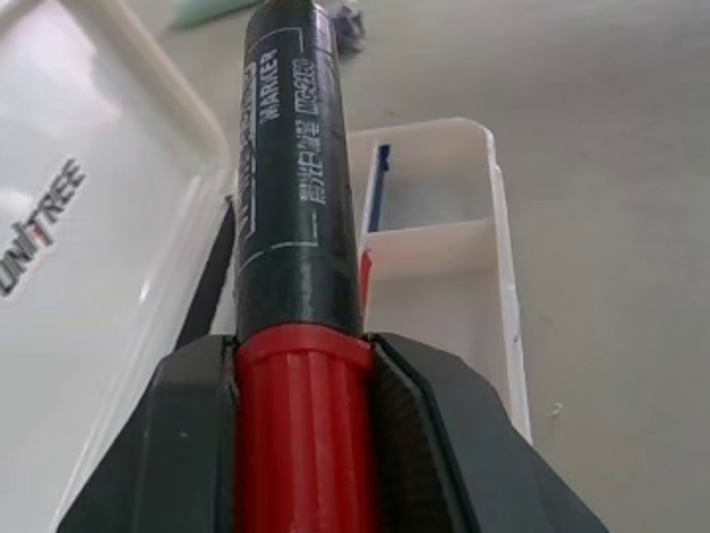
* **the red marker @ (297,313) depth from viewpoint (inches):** 4
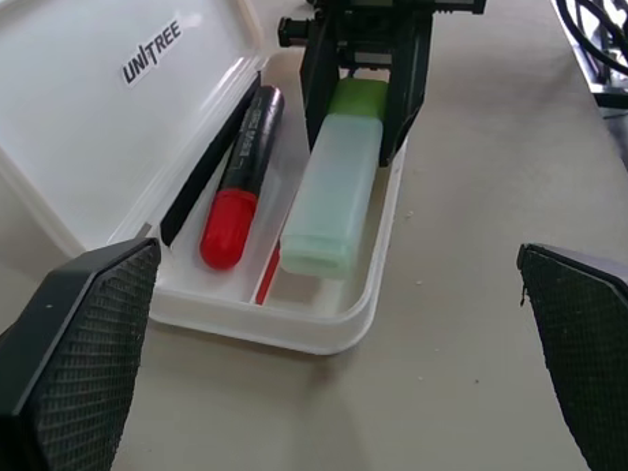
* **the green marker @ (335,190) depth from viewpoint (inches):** 8
